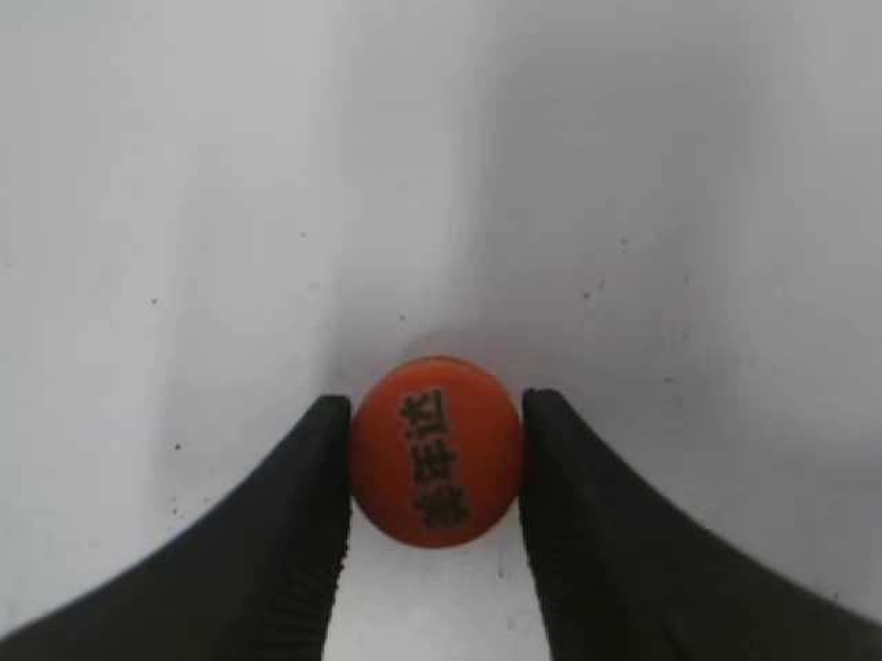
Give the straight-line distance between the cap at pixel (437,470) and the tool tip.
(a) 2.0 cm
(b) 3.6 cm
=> (a)
